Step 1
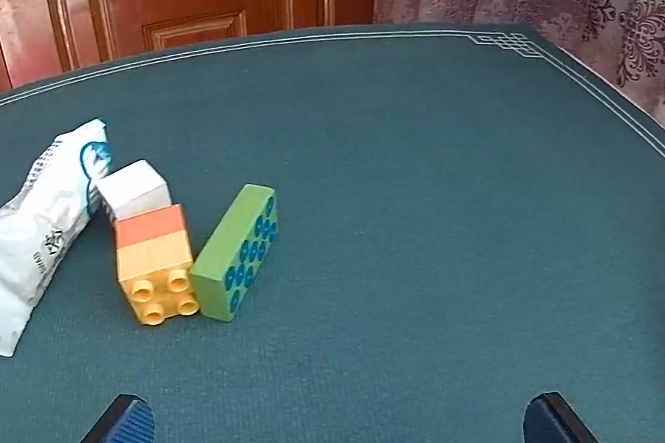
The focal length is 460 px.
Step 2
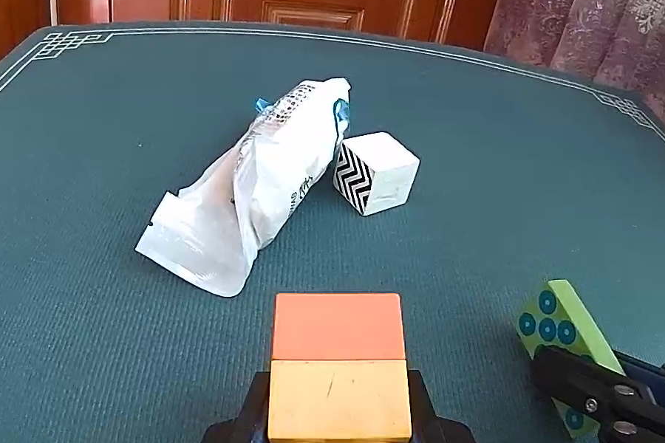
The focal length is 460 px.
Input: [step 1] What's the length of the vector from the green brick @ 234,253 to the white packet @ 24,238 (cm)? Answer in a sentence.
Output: The estimated distance from the white packet @ 24,238 to the green brick @ 234,253 is 10.3cm.
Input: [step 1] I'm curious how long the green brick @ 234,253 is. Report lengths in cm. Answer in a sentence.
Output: Tip to tip, the green brick @ 234,253 measures about 6.6cm.
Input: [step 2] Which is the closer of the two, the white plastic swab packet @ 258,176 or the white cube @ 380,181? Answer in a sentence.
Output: Between the white plastic swab packet @ 258,176 and the white cube @ 380,181, the lens is nearest to the white plastic swab packet.
